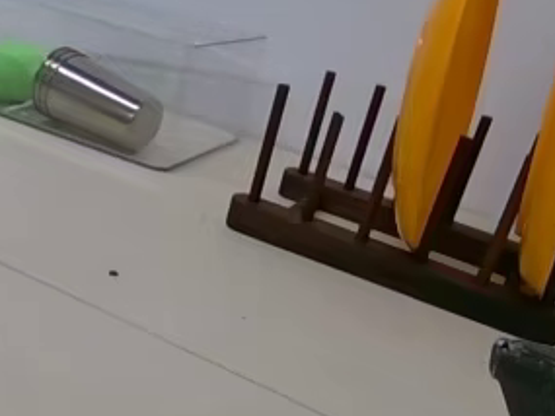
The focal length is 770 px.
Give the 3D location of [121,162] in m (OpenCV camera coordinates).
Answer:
(-0.117, -0.034, 0.574)

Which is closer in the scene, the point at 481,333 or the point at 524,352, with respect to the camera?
the point at 524,352

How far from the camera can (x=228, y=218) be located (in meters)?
0.502

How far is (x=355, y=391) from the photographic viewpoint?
348mm

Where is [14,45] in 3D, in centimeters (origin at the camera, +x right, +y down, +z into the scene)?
(-20.9, -13.0, 60.5)

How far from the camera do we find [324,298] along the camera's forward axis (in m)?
0.438

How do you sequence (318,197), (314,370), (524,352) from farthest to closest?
(318,197) > (314,370) > (524,352)

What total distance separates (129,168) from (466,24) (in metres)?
0.254

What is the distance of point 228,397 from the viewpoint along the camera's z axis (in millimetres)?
314

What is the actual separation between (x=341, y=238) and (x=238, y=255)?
6.6 cm

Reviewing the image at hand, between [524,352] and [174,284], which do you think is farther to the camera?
[174,284]

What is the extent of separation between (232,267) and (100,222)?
84 millimetres

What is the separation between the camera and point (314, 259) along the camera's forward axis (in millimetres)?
487

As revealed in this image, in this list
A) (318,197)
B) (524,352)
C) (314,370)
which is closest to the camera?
(524,352)

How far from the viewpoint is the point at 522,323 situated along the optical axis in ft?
1.500

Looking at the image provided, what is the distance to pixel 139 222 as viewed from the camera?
1.543ft

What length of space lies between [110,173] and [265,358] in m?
0.240

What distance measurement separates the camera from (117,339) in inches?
13.09

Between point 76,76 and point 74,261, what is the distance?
0.236 m

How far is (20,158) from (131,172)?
3.18 inches

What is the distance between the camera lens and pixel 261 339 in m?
0.371

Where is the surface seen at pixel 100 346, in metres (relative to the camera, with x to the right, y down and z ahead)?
(-0.076, 0.060, 0.323)
